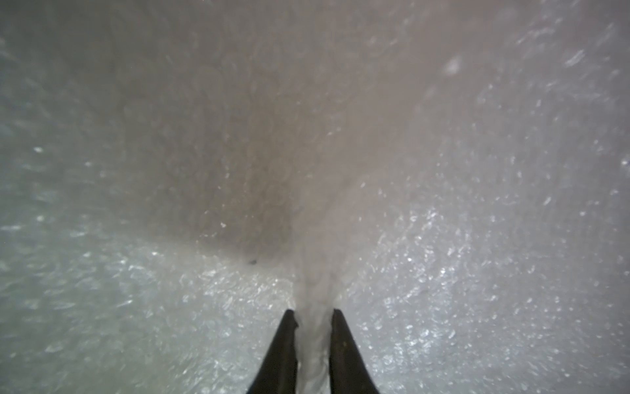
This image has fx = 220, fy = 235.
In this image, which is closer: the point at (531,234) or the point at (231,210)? The point at (231,210).
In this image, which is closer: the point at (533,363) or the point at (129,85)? The point at (129,85).
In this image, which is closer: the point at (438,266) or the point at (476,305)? The point at (438,266).
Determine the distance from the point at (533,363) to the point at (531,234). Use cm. 16.2 cm.
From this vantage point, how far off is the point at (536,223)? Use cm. 13.5 cm.
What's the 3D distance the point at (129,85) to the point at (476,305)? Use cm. 22.4 cm.
